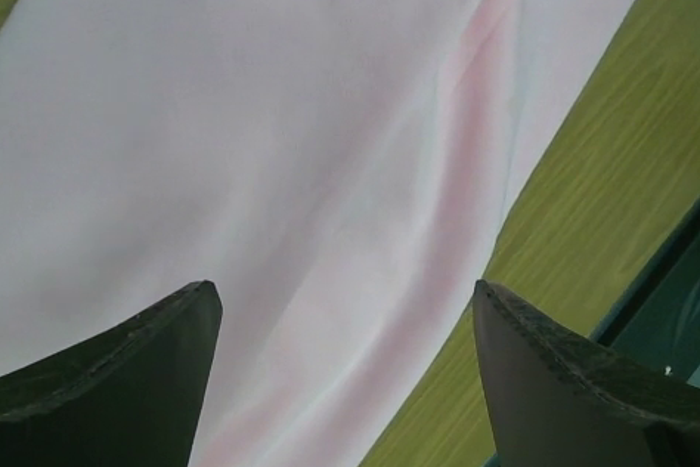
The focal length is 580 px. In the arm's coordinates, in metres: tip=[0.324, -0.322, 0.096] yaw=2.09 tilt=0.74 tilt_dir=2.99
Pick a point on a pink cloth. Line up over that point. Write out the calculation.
Pink cloth: at (290, 86)
Spot straight below the gripper: (249, 213)
Error right in the image ≈ 0.017 m
Error up in the image ≈ 0.044 m
Image right, in the arm's axes = (cos(yaw), sin(yaw)) = (cos(2.09), sin(2.09)) = (-0.496, 0.868)
Image up, in the arm's axes = (-sin(yaw), cos(yaw)) = (-0.868, -0.496)
Move = error right × image right + error up × image up = 0.017 × (-0.496, 0.868) + 0.044 × (-0.868, -0.496) = (-0.047, -0.007) m
Goal = tip + move = (0.324, -0.322) + (-0.047, -0.007) = (0.277, -0.329) m
Distance to move = √((-0.047)² + (-0.007)²) = 0.048 m
Lined up before moving (within 0.02 m)? 0.048 ≥ 0.02, so no
